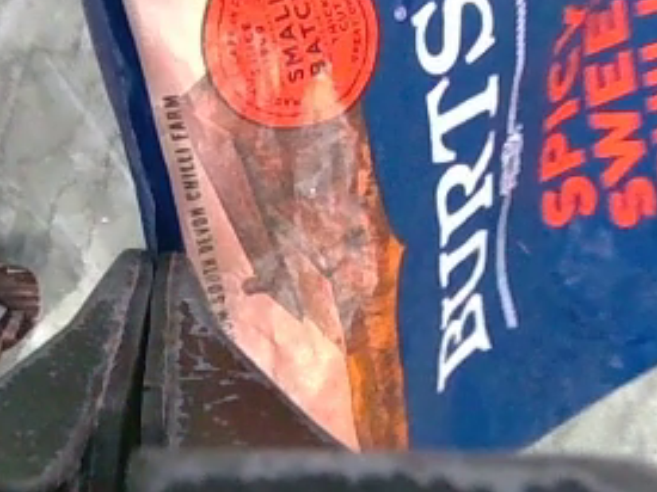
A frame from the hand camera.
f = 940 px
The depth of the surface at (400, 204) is 0.158 metres.
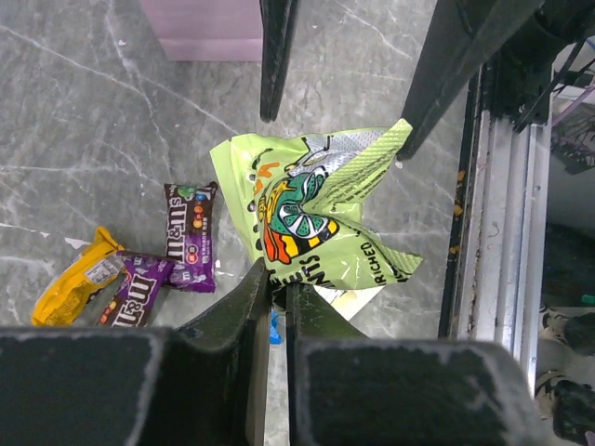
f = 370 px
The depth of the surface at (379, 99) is 0.457 metres.
